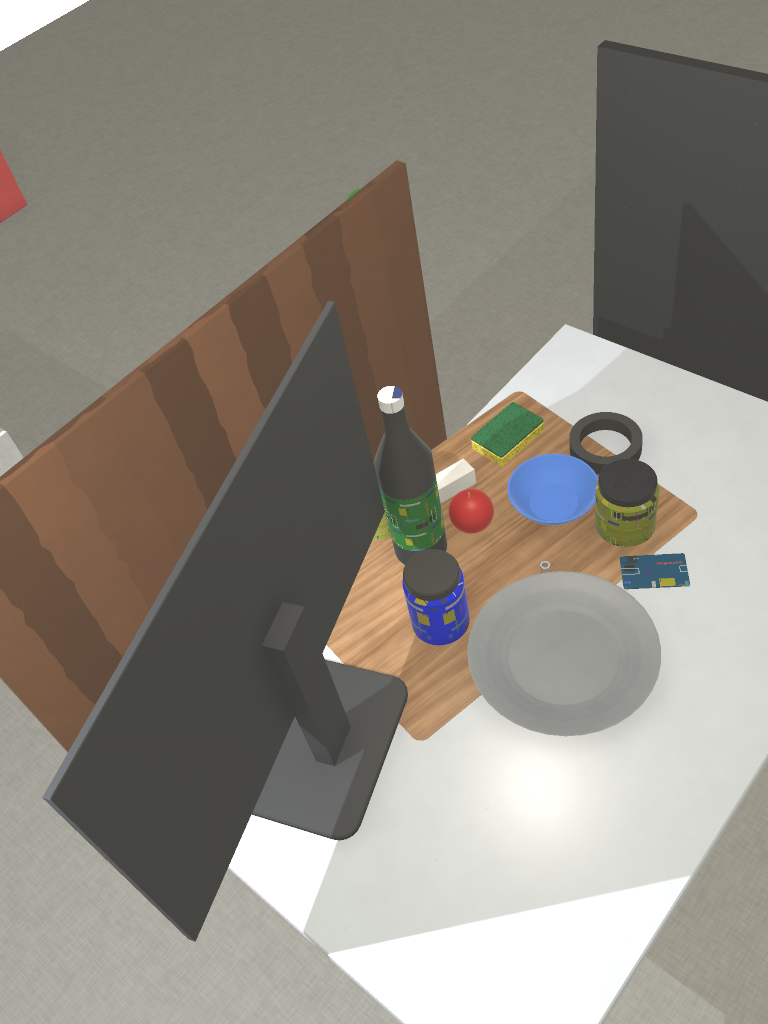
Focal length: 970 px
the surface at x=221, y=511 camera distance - 2.8 ft
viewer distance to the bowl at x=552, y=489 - 4.6 ft
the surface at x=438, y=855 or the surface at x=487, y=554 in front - the surface at x=438, y=855
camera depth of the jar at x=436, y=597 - 3.9 ft
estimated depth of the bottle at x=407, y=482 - 4.0 ft
